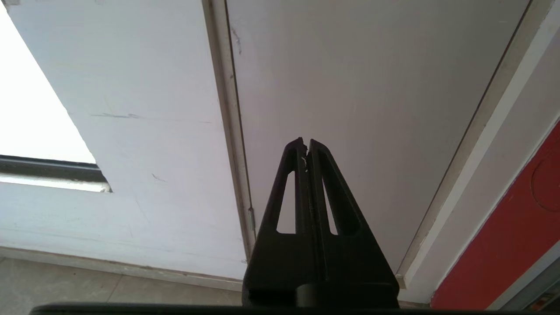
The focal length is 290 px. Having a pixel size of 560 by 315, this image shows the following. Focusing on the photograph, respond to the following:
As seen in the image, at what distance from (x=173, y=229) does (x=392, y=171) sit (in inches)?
27.77

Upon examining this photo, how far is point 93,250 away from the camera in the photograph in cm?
112.5

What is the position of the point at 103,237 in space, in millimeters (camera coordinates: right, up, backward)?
(-661, -290, -1052)

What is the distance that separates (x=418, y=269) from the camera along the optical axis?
2.885 feet

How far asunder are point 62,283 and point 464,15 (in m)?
1.591

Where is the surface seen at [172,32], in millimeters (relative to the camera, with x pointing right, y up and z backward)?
(-203, 241, -535)

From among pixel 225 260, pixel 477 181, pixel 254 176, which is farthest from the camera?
pixel 225 260

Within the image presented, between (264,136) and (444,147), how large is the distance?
0.414m

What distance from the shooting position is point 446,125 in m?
0.603

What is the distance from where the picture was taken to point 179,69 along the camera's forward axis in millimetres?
579

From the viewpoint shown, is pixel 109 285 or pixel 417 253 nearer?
pixel 417 253

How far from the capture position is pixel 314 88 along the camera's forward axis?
0.599 m

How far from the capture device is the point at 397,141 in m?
0.647

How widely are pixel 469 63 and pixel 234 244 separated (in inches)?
31.70

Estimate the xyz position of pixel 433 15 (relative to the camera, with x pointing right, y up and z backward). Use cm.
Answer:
(26.2, 24.8, -48.3)

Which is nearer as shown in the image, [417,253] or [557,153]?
[557,153]

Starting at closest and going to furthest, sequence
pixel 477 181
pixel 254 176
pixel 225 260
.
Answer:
pixel 477 181, pixel 254 176, pixel 225 260

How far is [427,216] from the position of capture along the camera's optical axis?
780mm

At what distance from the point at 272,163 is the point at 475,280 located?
0.596 m

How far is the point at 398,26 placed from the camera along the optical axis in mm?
501

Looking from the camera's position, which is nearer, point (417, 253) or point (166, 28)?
point (166, 28)

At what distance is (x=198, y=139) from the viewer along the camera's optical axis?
2.254ft

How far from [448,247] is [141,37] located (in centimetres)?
91.4
